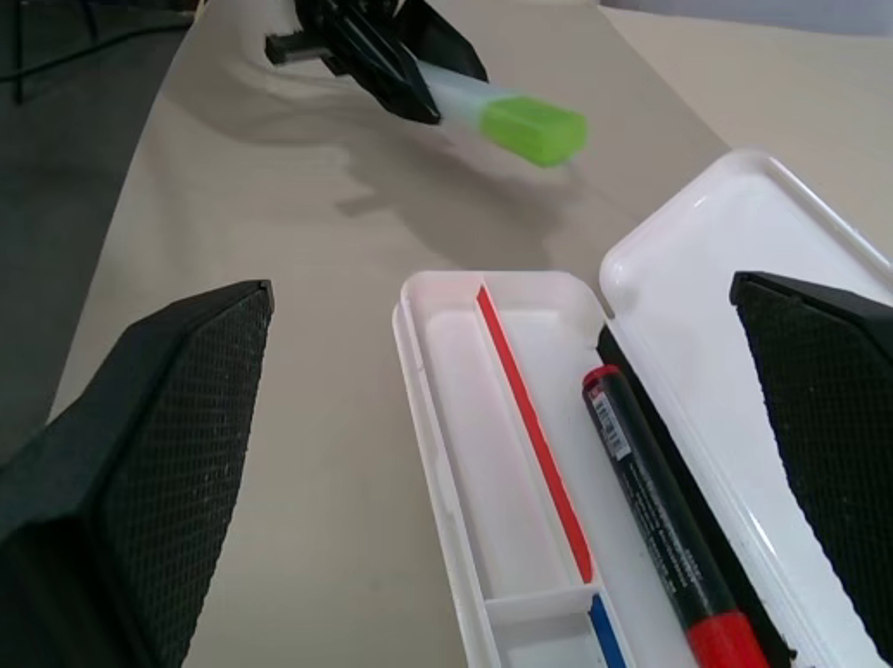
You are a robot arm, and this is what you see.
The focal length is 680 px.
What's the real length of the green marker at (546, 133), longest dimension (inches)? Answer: 2.6 inches
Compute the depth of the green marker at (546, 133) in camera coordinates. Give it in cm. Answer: 25.7 centimetres
